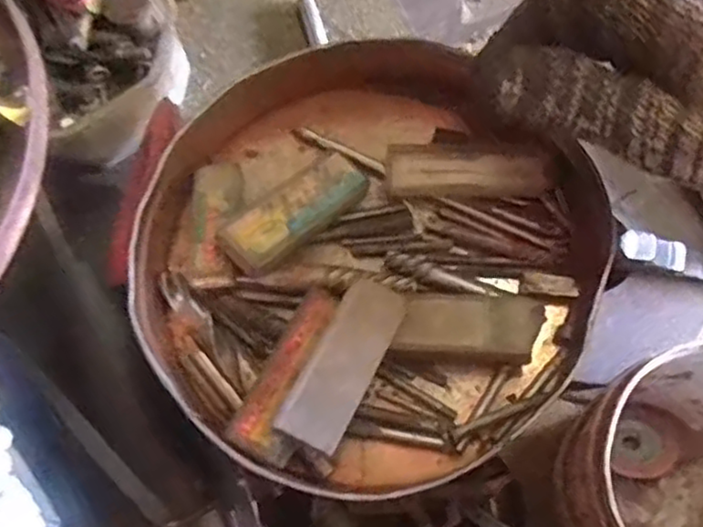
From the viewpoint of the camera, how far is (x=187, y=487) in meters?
0.340

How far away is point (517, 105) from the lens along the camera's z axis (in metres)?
0.253

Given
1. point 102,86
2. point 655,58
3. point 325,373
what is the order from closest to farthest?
point 655,58 → point 325,373 → point 102,86

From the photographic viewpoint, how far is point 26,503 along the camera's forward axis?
24.1 centimetres

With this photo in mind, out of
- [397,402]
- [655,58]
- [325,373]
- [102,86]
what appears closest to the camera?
[655,58]

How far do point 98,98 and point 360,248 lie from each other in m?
0.188

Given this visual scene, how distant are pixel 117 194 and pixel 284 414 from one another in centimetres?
17.0

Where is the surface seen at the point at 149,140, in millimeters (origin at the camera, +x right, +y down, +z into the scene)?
(-112, -68, 391)

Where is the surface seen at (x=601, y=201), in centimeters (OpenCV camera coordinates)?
(11.8, -2.9, 31.8)

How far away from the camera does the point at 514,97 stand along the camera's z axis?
252 mm

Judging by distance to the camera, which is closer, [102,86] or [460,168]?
[460,168]

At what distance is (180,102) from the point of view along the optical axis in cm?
40.5

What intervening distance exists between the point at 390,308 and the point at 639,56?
0.140 metres

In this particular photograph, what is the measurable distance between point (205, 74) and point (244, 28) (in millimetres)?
41

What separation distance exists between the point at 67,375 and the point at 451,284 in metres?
0.193

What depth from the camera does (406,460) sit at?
307 mm

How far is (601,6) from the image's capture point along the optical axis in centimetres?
24.1

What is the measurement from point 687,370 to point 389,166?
0.364 metres

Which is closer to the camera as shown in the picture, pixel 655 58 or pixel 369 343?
pixel 655 58

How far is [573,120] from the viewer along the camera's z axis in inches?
9.91

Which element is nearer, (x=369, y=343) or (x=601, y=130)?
(x=601, y=130)

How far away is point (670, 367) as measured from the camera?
562 millimetres

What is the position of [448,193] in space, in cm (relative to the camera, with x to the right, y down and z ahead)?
(4.8, -3.4, 33.5)
